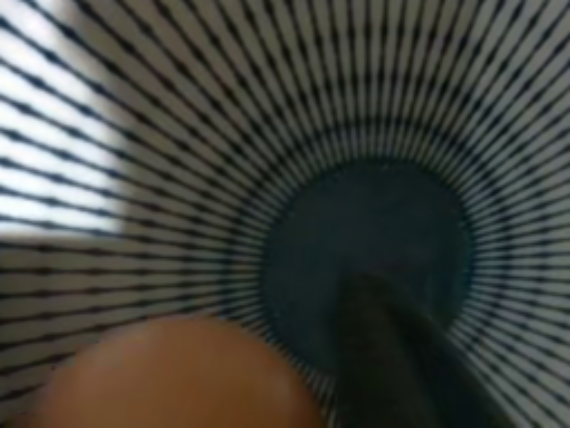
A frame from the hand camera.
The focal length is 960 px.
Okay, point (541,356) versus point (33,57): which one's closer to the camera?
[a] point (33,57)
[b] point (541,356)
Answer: [a]
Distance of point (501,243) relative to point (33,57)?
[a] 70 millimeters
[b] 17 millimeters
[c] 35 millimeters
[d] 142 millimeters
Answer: [a]
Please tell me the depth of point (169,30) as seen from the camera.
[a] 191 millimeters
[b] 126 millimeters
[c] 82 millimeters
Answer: [b]
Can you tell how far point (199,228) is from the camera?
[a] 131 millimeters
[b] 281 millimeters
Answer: [a]
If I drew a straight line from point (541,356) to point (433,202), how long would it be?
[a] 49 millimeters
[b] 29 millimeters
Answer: [b]
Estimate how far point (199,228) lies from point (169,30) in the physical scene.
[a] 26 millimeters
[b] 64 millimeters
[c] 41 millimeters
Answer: [a]
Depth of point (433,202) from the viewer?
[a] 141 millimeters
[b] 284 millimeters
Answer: [a]
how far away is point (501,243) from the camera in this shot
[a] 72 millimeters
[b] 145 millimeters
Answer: [b]
